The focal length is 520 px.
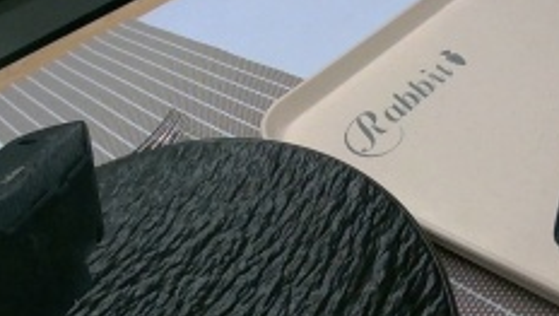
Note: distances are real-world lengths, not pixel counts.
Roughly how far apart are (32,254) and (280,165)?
154 millimetres

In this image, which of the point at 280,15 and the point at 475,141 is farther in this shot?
the point at 280,15

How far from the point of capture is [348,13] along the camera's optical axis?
37.9 cm

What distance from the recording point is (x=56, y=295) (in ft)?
0.26

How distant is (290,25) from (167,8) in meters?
0.14

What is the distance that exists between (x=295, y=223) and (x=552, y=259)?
0.305 ft

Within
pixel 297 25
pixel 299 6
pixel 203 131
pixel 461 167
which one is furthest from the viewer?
pixel 299 6

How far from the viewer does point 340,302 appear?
0.559ft

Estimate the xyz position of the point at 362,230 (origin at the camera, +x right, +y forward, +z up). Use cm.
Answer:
(3.0, 18.8, -2.6)

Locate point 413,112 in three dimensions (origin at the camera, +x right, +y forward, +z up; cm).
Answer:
(6.8, 26.5, 2.3)

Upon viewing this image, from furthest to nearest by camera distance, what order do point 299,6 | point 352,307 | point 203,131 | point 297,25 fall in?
point 299,6
point 297,25
point 203,131
point 352,307

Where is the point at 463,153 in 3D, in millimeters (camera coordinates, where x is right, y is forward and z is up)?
(83, 232, 2)

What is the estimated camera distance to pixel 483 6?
337mm

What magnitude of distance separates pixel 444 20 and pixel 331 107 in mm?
109

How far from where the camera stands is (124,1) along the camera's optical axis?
1932 mm

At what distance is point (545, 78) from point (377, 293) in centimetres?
16.5

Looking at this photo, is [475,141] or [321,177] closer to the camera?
[321,177]

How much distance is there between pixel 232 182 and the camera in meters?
0.23

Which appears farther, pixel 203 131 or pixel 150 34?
pixel 150 34

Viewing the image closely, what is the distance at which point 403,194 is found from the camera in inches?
8.67

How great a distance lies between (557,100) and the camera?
24.7 cm

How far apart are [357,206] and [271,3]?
0.895ft

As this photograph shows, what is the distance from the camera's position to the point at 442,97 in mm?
269
